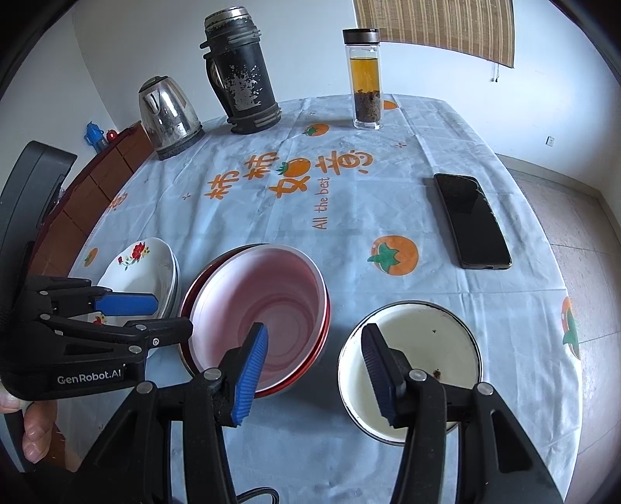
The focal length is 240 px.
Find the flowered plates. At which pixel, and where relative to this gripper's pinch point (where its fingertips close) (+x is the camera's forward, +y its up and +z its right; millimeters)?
(144, 268), offset (142, 35, -235)

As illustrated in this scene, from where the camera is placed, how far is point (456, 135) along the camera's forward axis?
0.378 meters

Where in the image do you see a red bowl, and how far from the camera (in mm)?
(324,326), 156 mm

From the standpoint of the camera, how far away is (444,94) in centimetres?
121.2

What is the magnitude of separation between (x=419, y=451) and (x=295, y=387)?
0.538ft

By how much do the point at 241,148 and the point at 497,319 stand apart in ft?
1.745

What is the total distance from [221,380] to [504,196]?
413 millimetres

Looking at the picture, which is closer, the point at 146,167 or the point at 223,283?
the point at 223,283

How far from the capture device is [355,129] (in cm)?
42.5

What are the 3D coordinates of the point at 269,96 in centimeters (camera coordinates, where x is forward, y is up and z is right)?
(44.8, 40.0, -10.1)

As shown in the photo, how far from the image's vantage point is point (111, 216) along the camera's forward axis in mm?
440

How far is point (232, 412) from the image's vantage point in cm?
6.6

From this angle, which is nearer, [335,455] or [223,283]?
[335,455]

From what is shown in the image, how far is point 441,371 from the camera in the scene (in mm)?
172

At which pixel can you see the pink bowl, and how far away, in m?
(268, 310), 0.210 m

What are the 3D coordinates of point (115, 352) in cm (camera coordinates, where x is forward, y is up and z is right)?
(7.5, -3.9, -9.0)

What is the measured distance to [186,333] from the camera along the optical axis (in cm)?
14.7

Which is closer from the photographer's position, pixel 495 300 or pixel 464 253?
pixel 495 300

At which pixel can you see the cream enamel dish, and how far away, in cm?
(427,341), 18.4 cm

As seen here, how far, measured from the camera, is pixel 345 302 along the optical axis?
228mm

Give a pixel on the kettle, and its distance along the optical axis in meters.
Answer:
[168,113], 0.456 meters

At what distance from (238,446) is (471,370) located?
0.206 meters
